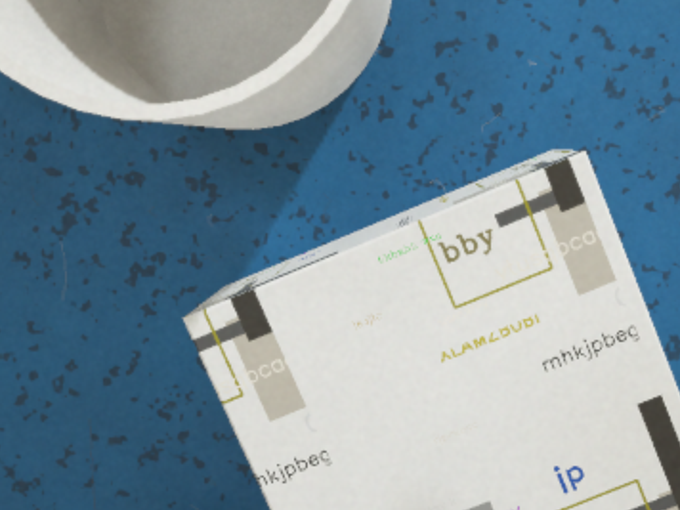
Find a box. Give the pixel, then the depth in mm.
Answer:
(461,405), 223 mm

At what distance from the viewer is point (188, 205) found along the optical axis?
276 mm

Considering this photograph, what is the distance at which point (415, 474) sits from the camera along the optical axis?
226mm

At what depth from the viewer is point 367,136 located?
0.881 feet

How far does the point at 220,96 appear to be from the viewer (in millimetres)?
170

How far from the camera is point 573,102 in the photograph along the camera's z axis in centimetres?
26.2

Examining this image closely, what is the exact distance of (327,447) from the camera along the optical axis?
0.746 ft
